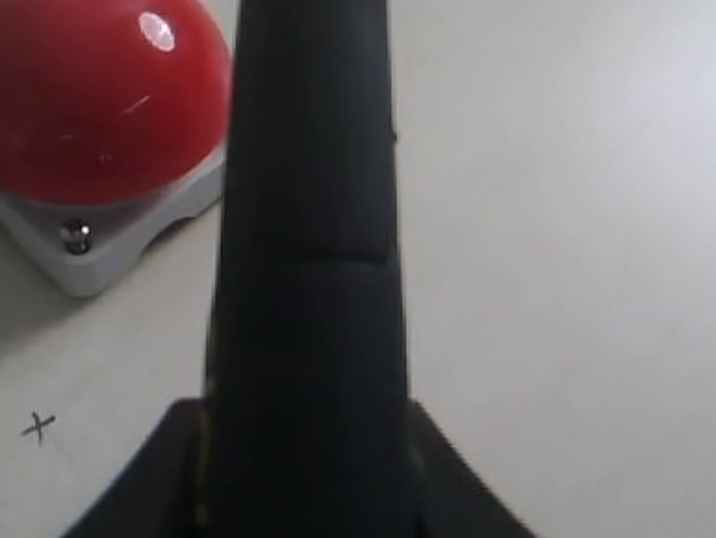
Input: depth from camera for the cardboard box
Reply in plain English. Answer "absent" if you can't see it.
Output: absent
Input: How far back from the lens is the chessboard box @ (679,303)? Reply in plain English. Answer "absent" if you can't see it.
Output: absent
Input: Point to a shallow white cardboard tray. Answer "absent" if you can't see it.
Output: absent
Input: How far is the point at (468,206) away from the point at (60,403)? Reply in plain English.
Output: Around 6.0 inches.
Input: Let me know the depth of the small pen cross. Reply in plain English. Answer "absent" if you can't see it.
Output: It's about 10.5 inches away.
Input: Farther one, the point at (631,475) or the point at (375,25)? Reply in plain English.
Output: The point at (631,475) is the more distant one.
